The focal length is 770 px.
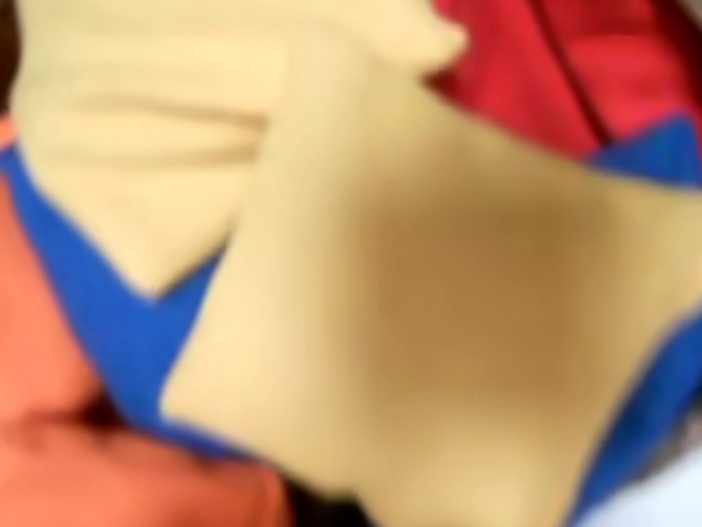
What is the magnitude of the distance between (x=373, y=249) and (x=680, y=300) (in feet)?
0.162

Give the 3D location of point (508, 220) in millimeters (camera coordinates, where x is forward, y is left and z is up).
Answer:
(125, -26, 7)

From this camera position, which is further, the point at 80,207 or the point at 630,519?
the point at 630,519

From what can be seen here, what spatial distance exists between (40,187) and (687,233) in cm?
11.7

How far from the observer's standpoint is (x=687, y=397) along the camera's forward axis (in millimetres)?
125

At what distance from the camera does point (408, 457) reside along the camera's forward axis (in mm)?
131

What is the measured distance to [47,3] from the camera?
0.477ft

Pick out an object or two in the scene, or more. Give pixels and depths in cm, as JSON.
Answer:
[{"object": "golden-yellow beanbag", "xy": [446, 362], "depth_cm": 12.8}]

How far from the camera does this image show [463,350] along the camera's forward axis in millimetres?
127

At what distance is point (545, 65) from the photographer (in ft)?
0.505

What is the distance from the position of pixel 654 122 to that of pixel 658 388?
50 millimetres

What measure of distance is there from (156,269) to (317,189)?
0.038 meters

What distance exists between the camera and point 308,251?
130 mm

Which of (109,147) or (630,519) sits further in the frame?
(630,519)

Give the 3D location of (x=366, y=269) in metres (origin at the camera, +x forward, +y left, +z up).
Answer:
(0.129, -0.003, -0.001)

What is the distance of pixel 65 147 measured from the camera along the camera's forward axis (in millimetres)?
145

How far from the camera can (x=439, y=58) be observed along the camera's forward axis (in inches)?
4.94
